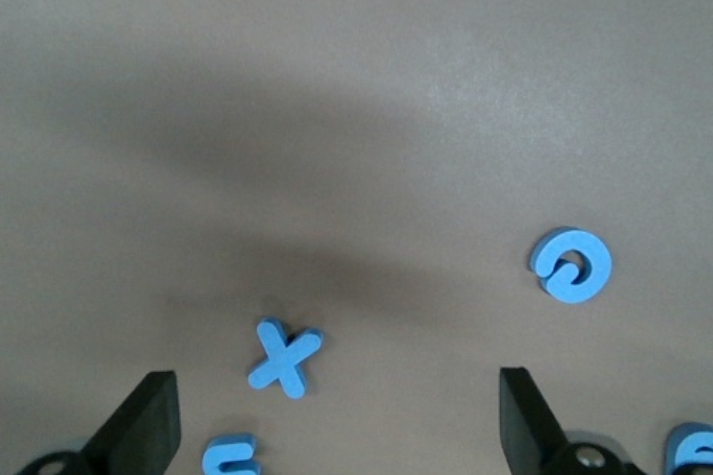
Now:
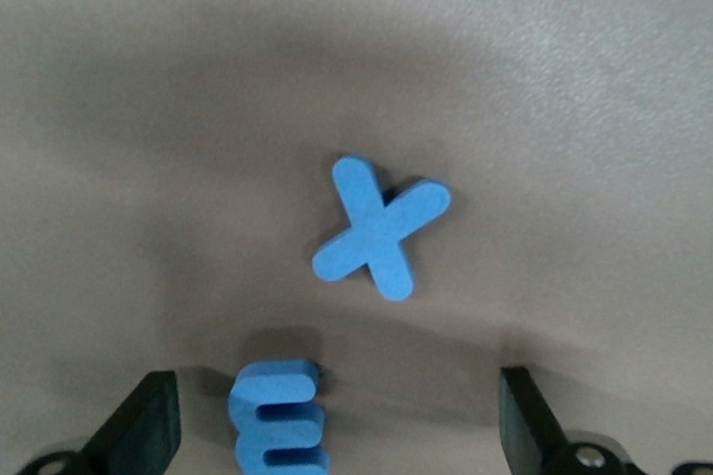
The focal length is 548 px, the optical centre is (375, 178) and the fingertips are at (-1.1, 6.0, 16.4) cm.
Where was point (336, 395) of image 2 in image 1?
[266, 455]
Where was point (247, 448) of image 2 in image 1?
out of view
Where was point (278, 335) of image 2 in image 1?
[231, 420]
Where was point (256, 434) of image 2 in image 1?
out of view
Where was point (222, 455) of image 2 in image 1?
out of view
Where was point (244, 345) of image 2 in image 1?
[212, 426]
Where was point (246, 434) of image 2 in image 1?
out of view
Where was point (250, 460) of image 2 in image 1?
out of view
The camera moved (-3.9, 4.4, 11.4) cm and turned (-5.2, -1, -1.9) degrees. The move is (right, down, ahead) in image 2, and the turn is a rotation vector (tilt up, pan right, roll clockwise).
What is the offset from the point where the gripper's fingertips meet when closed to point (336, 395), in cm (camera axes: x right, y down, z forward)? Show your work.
Same point in image 1: (266, 455)
Lens distortion: small
Corrected for the turn = (266, 455) rotated by (5.2, 1, 1.9) degrees = (272, 391)
Parallax in x = 272 - 336 = -64 px
Pixels from centre = 272 - 375 = -103 px
Depth = (focal length * move right - pixels from centre * move ahead) / parallax = (548 * (-3.9) - (-103) * 11.4) / (-64) = (-2137.2 - (-1174.2)) / (-64) = -963 / (-64) = 15.0 cm
Right of the camera = (x - centre x) * depth / focal length = (336 - 375) * 15.0 / 548 = -1.1 cm
Down from the camera = (y - centre y) * depth / focal length = (395 - 178) * 15.0 / 548 = 5.9 cm
From the fingertips = (right, down, depth) - fingertips = (-1.1, 5.9, 15.0) - (-1.1, 6.0, 16.4) = (0.0, -0.1, -1.4) cm
If I closed now, would that point be between the fingertips? yes
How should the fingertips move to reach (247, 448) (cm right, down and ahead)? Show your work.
Same point in image 1: out of view, so can't triangulate
Depth ~ 14.5 cm
Right of the camera = (x - centre x) * depth / focal length = (247 - 375) * 14.5 / 548 = -3.4 cm
Down from the camera = (y - centre y) * depth / focal length = (448 - 178) * 14.5 / 548 = 7.1 cm
From the fingertips = (right, down, depth) - fingertips = (-3.4, 7.1, 14.5) - (-1.1, 6.0, 16.4) = (-2.3, 1.1, -1.9) cm
If I closed now, would that point be between the fingertips? maybe
